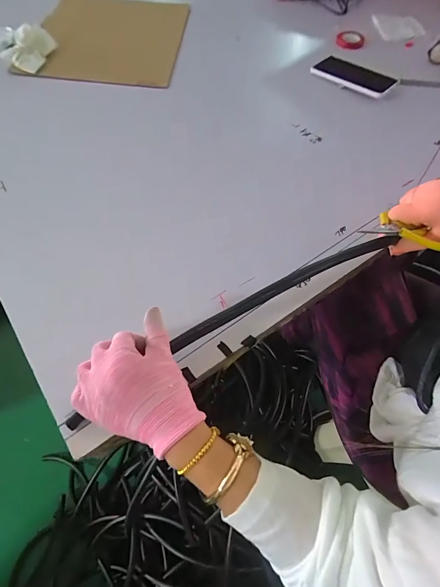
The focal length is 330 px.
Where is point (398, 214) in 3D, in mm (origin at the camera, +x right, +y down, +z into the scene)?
(222, -98, 407)

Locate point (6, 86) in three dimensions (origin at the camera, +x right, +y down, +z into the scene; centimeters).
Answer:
(-40.0, -38.8, 61.3)

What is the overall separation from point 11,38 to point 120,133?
25.0cm

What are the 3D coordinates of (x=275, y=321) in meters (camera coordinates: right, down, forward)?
(0.066, 0.033, 0.392)

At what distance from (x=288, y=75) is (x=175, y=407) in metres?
0.77

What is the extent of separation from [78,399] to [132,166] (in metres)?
0.65

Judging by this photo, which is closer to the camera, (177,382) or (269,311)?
(177,382)

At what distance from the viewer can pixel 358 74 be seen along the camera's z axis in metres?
0.65

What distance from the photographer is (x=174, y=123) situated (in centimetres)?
72.3

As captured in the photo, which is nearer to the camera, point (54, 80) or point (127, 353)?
point (127, 353)

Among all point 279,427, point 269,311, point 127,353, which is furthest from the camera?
point 279,427

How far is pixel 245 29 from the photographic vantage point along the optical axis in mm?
720

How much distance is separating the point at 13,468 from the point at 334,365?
2.950 feet

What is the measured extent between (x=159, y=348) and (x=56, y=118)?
592mm

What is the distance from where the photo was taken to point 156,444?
0.29 meters

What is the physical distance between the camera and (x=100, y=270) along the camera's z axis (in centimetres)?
62.7

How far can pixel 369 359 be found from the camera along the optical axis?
0.46m

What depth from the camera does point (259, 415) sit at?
72.6cm

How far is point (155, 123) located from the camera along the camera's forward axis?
0.71 m

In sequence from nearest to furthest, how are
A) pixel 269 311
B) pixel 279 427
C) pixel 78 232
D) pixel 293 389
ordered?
pixel 269 311 → pixel 78 232 → pixel 279 427 → pixel 293 389

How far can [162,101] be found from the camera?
0.66m

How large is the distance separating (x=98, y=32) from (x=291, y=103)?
0.43 m
